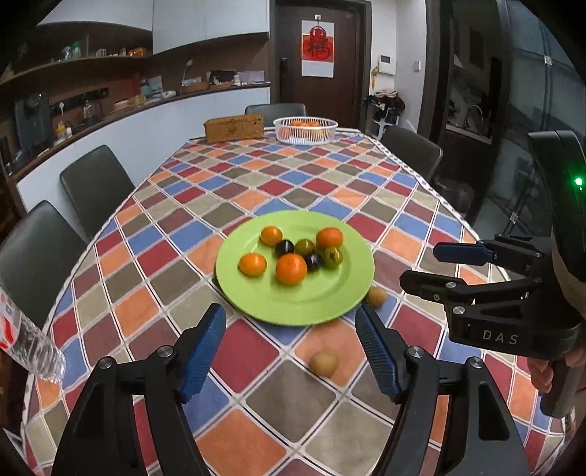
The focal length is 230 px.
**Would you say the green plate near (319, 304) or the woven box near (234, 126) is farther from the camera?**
The woven box

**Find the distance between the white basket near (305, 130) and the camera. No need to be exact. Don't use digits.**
Seven hundred seventy-one millimetres

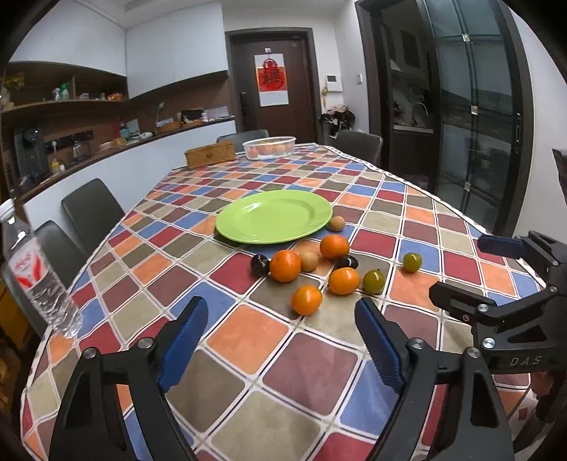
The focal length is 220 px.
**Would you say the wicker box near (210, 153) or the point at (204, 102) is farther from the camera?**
The point at (204, 102)

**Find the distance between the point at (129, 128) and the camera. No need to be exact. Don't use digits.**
One thousand seven hundred forty-four millimetres

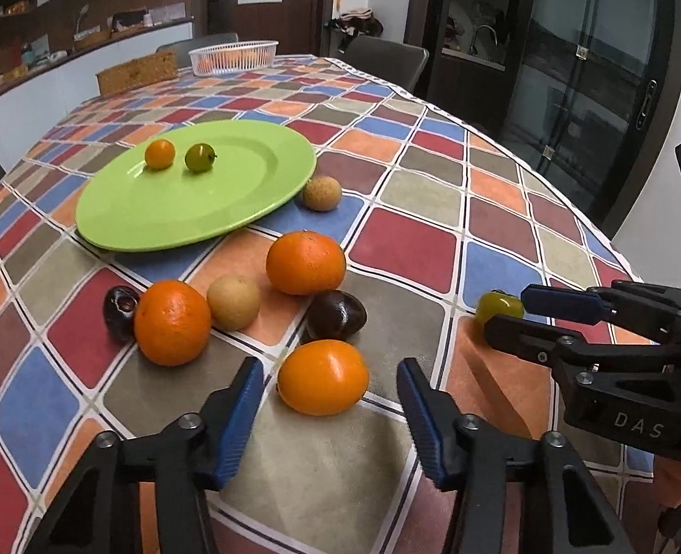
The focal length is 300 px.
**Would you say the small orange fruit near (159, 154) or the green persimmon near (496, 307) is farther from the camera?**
The small orange fruit

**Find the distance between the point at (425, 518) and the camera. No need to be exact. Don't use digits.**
Ninety-five millimetres

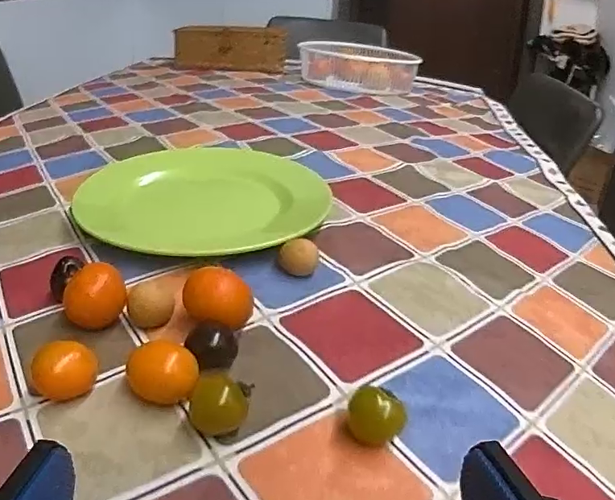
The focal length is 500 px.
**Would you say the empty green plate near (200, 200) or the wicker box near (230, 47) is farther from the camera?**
The wicker box

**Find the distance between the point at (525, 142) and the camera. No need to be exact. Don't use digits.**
Seven hundred sixty-seven millimetres

